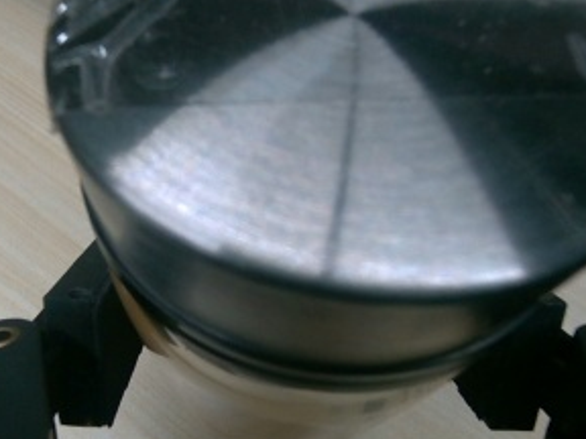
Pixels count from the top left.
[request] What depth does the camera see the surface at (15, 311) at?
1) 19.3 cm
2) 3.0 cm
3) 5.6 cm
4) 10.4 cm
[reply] 1
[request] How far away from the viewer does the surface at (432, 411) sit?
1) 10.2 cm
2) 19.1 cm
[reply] 2
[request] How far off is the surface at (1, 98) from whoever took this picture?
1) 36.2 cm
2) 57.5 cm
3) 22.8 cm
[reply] 3
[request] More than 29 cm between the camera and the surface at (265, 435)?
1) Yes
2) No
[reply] 2
